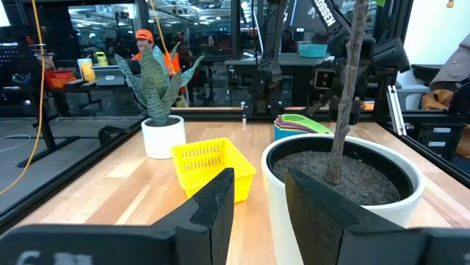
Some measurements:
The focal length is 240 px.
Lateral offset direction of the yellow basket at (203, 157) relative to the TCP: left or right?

Left

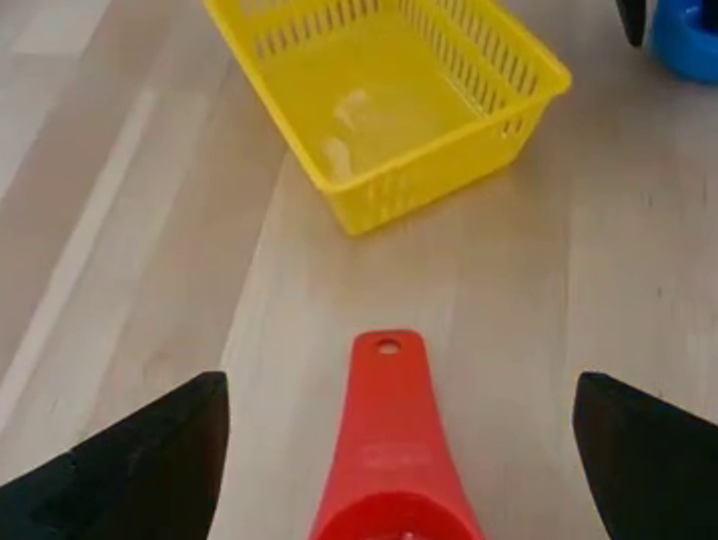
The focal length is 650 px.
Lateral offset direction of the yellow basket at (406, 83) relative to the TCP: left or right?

Right

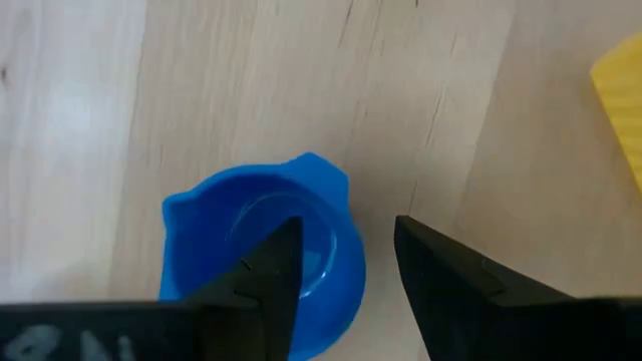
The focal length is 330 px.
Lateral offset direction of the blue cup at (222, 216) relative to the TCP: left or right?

Left

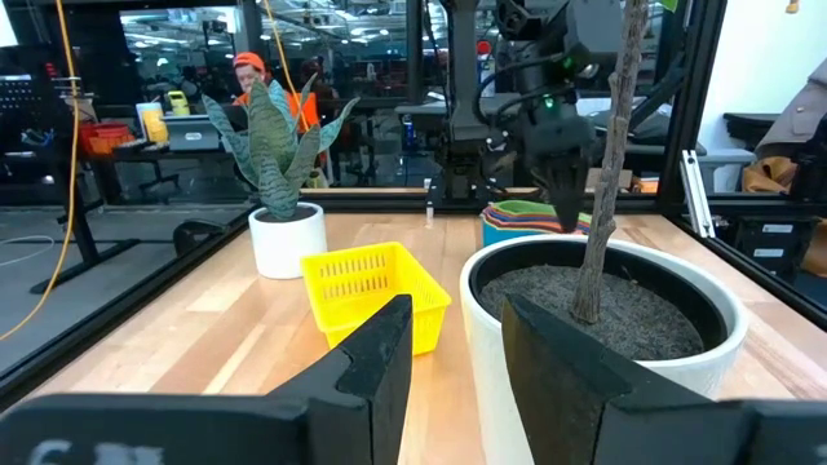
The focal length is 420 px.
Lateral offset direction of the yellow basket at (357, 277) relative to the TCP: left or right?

Left

